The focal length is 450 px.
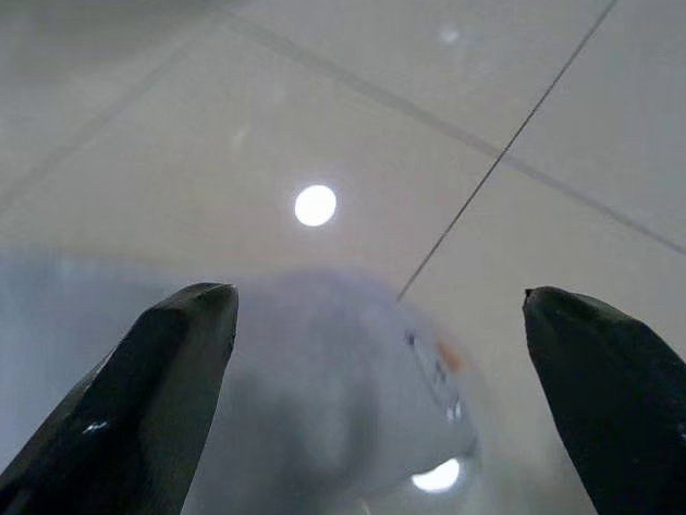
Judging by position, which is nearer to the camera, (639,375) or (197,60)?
(639,375)

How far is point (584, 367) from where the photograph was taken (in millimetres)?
79

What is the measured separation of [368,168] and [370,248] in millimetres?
121

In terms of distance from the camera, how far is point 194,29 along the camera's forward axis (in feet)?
2.56

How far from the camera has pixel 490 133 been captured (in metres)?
0.62

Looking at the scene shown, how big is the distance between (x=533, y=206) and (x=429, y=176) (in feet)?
0.45

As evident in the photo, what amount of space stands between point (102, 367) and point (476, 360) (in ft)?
1.52

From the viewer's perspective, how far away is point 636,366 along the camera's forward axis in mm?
67

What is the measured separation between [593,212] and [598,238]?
0.123ft

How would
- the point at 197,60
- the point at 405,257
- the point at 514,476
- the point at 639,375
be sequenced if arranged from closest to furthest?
the point at 639,375 < the point at 514,476 < the point at 405,257 < the point at 197,60

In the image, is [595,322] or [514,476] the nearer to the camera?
[595,322]

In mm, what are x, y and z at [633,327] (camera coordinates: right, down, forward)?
(49, 12, 74)

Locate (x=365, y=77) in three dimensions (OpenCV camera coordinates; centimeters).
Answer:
(3.5, -27.6, 68.3)

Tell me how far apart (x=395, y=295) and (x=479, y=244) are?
0.413ft

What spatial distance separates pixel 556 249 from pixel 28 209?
71.0 cm

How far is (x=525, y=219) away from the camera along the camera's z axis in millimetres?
560

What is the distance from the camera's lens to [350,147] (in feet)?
2.04

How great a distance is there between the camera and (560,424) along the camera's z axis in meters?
0.09

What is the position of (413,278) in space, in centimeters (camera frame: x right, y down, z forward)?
(8.5, 2.5, 53.6)

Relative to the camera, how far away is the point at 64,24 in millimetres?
835

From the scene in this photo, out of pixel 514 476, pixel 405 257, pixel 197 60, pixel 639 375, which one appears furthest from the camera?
pixel 197 60

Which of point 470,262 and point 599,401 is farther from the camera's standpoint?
point 470,262

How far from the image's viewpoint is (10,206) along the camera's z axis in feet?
2.08
